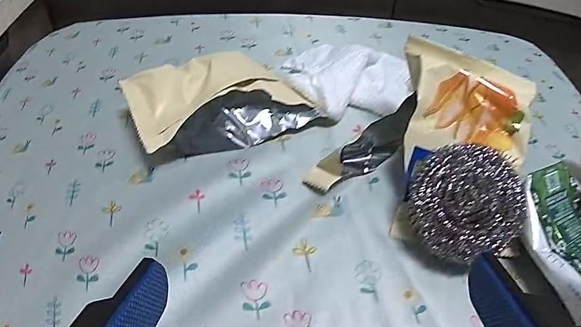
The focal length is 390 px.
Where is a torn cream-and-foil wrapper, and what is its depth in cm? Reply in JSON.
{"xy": [162, 95], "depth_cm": 27.6}
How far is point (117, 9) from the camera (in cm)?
45.9
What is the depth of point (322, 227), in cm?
24.5
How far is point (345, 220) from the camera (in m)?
0.249
